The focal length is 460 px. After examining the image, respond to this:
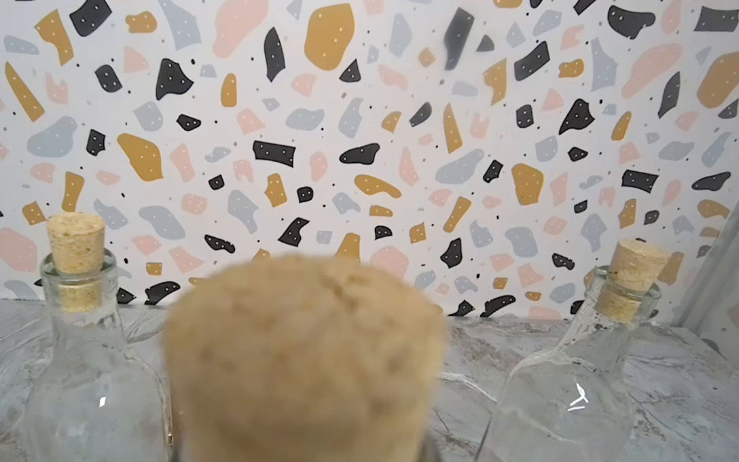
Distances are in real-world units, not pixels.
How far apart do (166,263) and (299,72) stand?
0.29 metres

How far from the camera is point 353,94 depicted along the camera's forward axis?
555mm

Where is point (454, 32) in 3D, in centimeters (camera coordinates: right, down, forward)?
(8.9, -20.9, 55.8)

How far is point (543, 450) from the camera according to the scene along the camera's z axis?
0.28 m

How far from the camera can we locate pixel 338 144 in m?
0.57

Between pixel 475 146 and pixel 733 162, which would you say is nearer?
pixel 475 146

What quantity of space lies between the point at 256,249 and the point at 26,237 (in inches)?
11.35

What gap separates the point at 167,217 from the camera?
0.55 metres

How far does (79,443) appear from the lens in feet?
0.60

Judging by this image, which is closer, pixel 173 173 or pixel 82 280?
pixel 82 280

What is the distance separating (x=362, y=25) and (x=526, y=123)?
24.3 centimetres

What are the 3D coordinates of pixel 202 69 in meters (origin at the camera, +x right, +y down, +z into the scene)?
(-0.189, -0.168, 0.497)

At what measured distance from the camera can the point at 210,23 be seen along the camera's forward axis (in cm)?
48.3

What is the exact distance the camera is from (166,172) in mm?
528

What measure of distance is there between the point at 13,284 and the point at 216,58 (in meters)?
0.38

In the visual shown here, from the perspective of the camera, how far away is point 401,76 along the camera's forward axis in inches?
22.13
